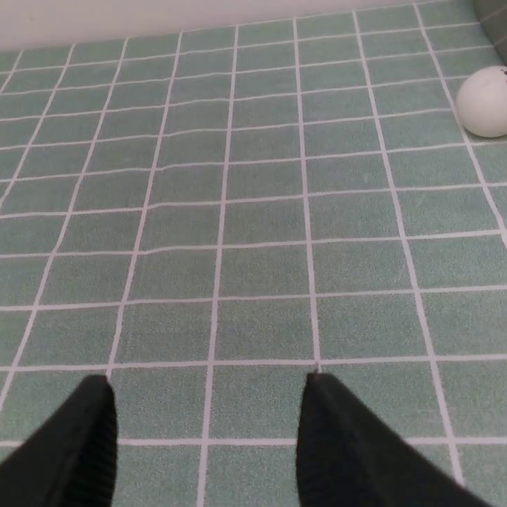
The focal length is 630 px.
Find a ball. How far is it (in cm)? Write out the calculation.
Location: (492, 101)
Edges: (482, 69), (504, 135)
Size in the image = √((504 - 482)² + (135 - 69)²) = 70 px
Real size ≈ 3.9 cm
Distance from the camera = focal length × real size / size in the image = 630 × 3.9 / 70 = 35.1 cm
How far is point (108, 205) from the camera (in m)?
0.381
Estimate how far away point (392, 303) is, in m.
0.297
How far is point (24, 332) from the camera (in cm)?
31.6
